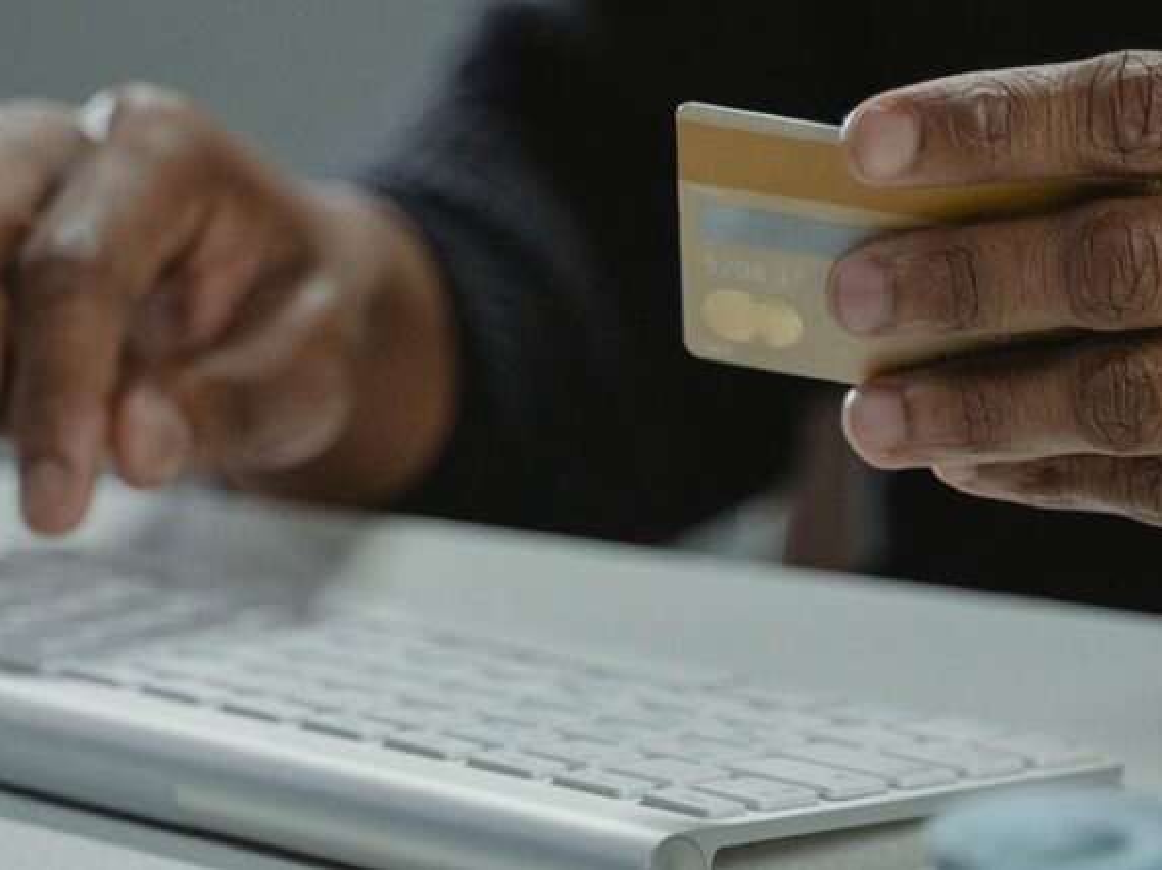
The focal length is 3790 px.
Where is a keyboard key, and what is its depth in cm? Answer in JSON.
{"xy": [813, 777], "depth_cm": 57.5}
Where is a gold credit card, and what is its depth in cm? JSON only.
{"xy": [799, 233], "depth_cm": 58.0}
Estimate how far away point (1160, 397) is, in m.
0.585
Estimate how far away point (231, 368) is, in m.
0.866
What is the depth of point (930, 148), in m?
0.565
